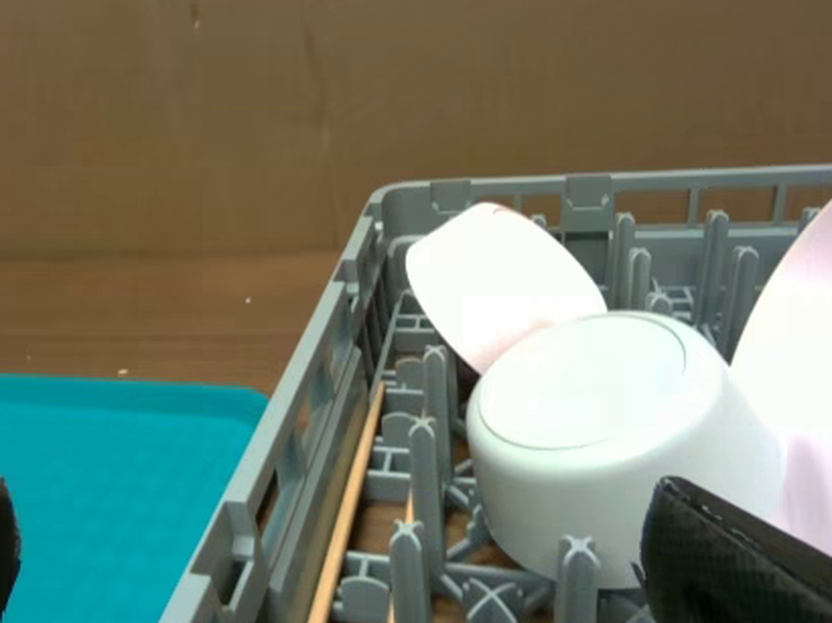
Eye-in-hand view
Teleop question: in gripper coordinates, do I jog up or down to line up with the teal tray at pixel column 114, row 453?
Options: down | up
down
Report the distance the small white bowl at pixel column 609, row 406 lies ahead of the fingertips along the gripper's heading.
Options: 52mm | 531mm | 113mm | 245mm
113mm
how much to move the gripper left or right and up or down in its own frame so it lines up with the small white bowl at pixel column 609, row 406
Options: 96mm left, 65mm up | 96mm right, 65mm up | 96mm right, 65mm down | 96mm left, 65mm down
96mm right, 65mm down
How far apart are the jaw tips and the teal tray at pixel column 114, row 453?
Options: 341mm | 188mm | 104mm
341mm
